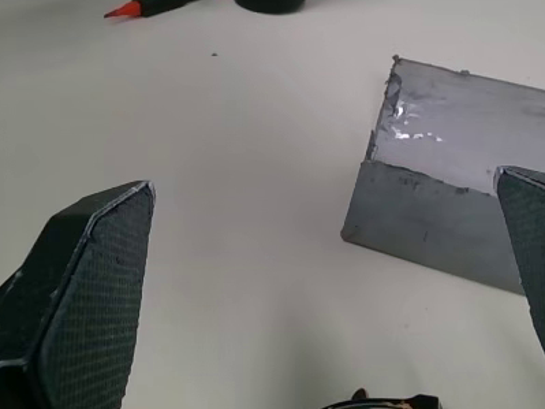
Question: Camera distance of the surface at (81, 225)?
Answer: 7.5 centimetres

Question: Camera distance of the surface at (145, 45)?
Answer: 35.3 centimetres

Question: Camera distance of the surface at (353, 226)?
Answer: 22.8 centimetres

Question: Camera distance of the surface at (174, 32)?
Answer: 37.3 centimetres

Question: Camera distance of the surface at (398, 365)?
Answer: 19.0 centimetres

